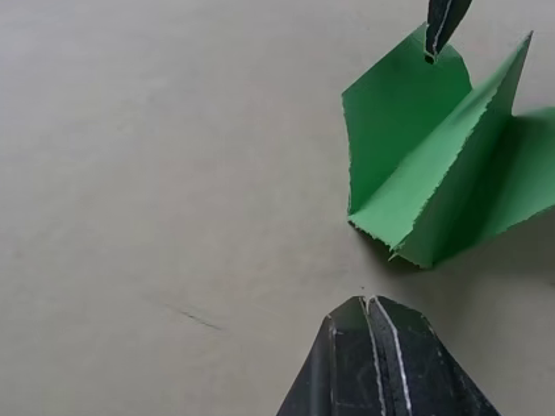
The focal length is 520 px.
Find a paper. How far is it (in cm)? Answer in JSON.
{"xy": [416, 157], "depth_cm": 17.3}
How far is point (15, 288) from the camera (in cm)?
12.0
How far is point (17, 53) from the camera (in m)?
0.169
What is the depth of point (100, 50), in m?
0.182
